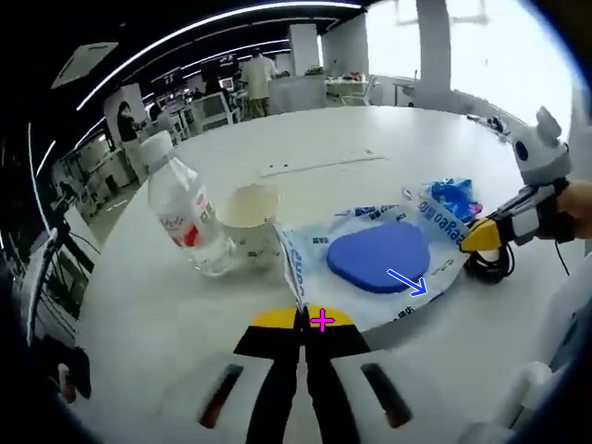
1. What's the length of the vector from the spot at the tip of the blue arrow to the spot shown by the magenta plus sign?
roughly 0.116 meters
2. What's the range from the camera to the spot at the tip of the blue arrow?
roughly 0.141 meters
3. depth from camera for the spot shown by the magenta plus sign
roughly 0.083 meters
